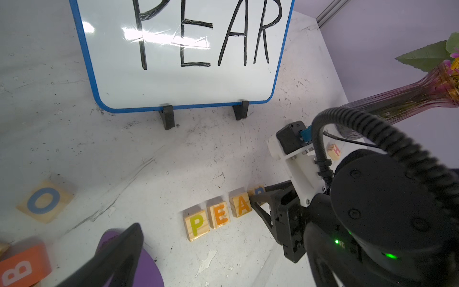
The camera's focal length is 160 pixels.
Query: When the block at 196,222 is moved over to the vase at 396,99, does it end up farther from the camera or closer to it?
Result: farther
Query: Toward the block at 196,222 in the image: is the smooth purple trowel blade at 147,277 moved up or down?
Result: up
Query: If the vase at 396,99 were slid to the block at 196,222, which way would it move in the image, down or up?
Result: down
